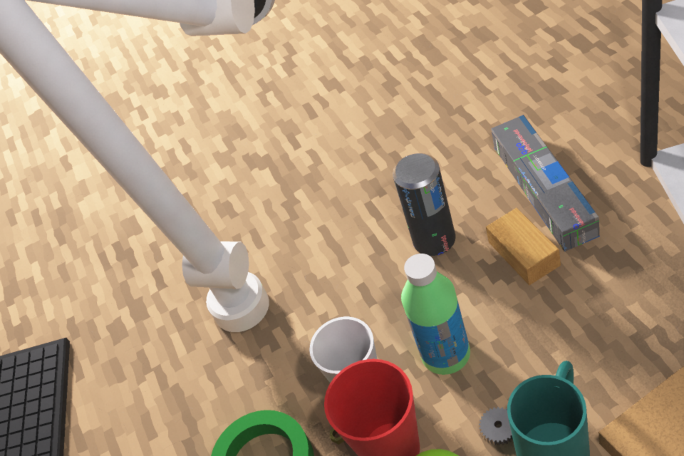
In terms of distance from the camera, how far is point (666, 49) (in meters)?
1.210

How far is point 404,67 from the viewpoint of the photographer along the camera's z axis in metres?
1.317

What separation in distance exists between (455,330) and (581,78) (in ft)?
1.532

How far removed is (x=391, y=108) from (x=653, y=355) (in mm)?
514

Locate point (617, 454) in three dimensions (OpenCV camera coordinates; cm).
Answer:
(26.5, 21.9, 86.6)

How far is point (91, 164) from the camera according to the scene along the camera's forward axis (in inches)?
53.24

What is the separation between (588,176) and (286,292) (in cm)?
39.9

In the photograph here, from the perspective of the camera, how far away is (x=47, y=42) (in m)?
0.708

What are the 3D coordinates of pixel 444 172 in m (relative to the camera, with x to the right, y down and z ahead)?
(0.134, -0.073, 1.170)

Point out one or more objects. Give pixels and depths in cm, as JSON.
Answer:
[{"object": "cup", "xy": [373, 409], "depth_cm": 94.0}, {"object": "block", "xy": [523, 246], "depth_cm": 102.6}]

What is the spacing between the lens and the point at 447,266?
107.6 centimetres

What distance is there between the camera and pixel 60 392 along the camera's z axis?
42.54 inches

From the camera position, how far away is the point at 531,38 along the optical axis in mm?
1289

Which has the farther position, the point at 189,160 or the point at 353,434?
the point at 189,160

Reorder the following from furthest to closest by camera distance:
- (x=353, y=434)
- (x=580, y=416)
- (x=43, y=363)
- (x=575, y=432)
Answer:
1. (x=43, y=363)
2. (x=353, y=434)
3. (x=580, y=416)
4. (x=575, y=432)

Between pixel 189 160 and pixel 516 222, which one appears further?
pixel 189 160

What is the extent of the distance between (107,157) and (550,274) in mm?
515

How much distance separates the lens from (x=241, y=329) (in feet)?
3.547
